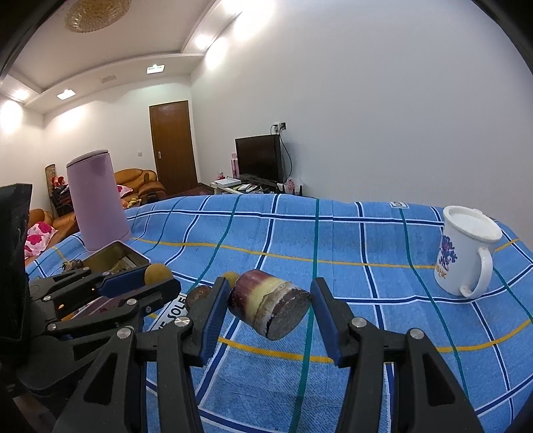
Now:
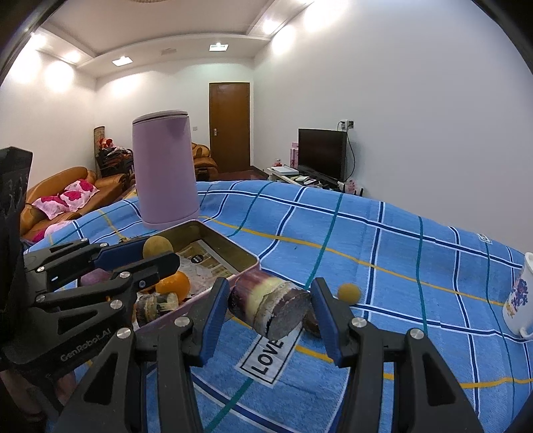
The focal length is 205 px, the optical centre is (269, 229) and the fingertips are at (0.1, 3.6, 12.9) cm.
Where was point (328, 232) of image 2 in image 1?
[225, 232]
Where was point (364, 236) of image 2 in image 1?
[258, 228]
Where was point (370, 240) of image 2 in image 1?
[264, 231]
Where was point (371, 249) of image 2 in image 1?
[265, 239]
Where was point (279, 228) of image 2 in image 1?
[185, 236]
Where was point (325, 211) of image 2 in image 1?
[223, 214]
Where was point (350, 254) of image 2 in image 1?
[243, 247]
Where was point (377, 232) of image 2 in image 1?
[271, 223]
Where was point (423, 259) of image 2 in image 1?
[321, 238]
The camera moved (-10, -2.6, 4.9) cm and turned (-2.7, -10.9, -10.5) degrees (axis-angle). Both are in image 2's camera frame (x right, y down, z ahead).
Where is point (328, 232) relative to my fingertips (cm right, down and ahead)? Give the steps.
In image 1: (225, 232)
Lens distortion: small
With the camera's turn undone = (225, 232) rotated by (2.7, 10.9, 10.5) degrees = (265, 218)
Disparity in x = 265 − 328 = -63 px
Pixels from centre = 265 − 269 = -4 px
Depth = (focal length × move right − pixels from centre × move ahead) ÷ disparity = (205 × (-10) − (-4) × 4.9) ÷ (-63) = (-2050 − (-19.6)) ÷ (-63) = -2030.4 ÷ (-63) = 32.2 cm
Right of the camera ≈ 9.6 cm
Down from the camera ≈ 0.5 cm
From the fingertips = (right, down, depth) − fingertips = (9.6, 0.5, 32.2) − (0.1, 3.6, 12.9) = (9.5, -3.1, 19.3) cm
Between the fingers? no
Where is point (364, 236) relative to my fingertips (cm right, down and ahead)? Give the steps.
In image 1: (258, 228)
Lens distortion: too large to triangulate
Estimated depth ≈ 30.1 cm
Right of the camera ≈ 15.1 cm
Down from the camera ≈ 1.0 cm
From the fingertips = (right, down, depth) − fingertips = (15.1, 1.0, 30.1) − (0.1, 3.6, 12.9) = (15.0, -2.6, 17.2) cm
Between the fingers? no
